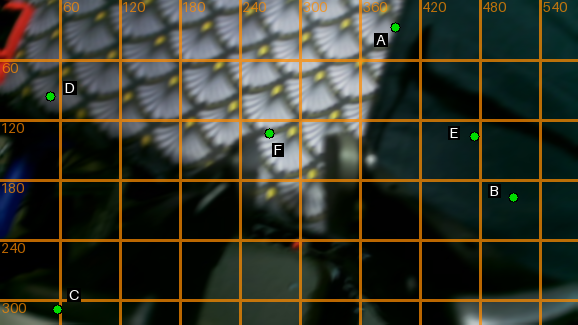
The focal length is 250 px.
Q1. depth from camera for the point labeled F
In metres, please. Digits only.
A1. 0.148

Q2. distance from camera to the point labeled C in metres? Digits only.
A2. 0.039

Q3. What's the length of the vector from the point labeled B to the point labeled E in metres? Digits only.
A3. 0.045

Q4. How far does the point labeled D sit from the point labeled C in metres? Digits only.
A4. 0.158

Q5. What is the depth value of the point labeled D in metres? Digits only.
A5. 0.141

